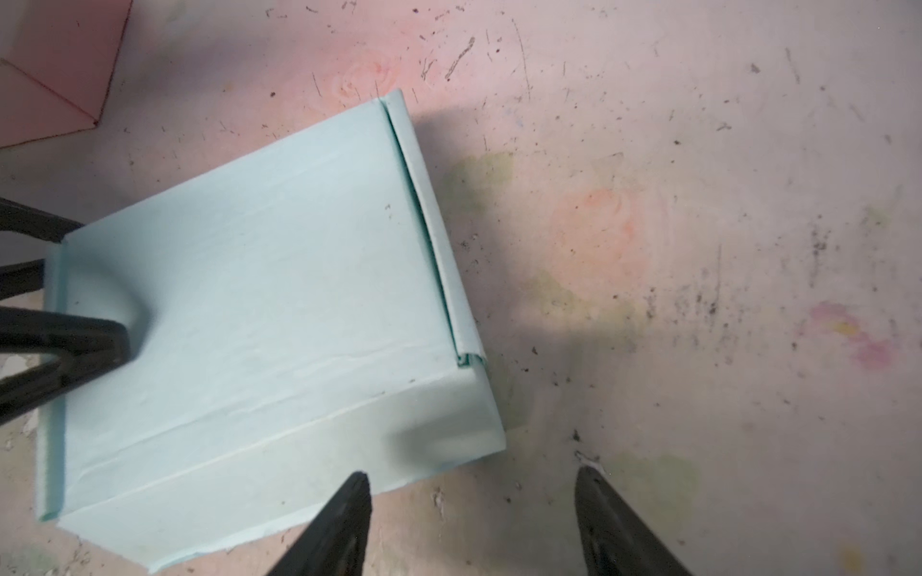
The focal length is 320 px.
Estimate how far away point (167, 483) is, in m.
0.103
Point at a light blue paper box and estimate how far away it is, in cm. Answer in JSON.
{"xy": [276, 279], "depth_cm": 11.4}
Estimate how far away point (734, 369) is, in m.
0.123
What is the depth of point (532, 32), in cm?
17.3
